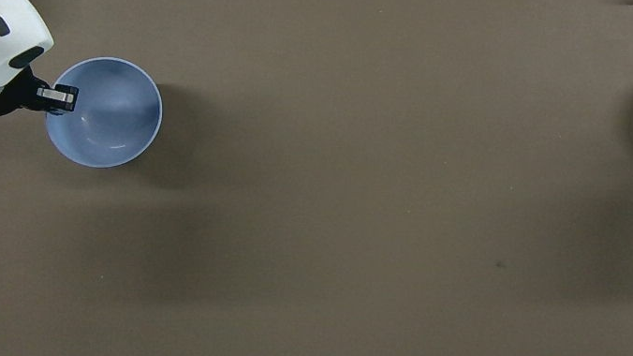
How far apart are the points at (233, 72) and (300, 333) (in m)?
0.352
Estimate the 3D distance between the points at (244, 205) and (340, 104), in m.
0.183
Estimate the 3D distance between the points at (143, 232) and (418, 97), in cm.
40.2
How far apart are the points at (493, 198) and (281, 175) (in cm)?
28.1
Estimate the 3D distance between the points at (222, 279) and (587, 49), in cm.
57.4
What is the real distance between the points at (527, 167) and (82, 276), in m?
0.595
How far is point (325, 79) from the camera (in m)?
0.864
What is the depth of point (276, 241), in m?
0.839
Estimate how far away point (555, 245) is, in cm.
83.9
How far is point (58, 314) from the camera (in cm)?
81.6
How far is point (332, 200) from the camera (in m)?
0.844
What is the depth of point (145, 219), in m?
0.841
